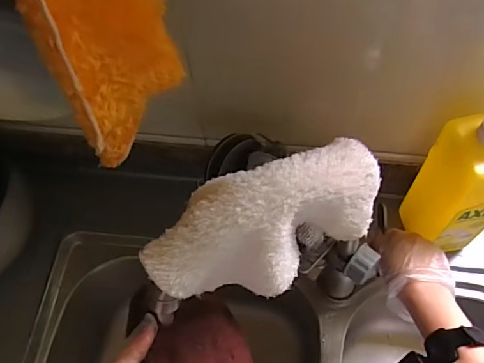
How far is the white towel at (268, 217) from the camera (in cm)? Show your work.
Edge pixels: (139, 260), (381, 181)
Real span ≈ 18.7 cm
Apparent span = √((381 − 139)² + (260 − 181)²) = 255 px
Focal length ≈ 460 px
Depth = focal length × real span / apparent span = 460 × 18.7 / 255 = 33.7 cm
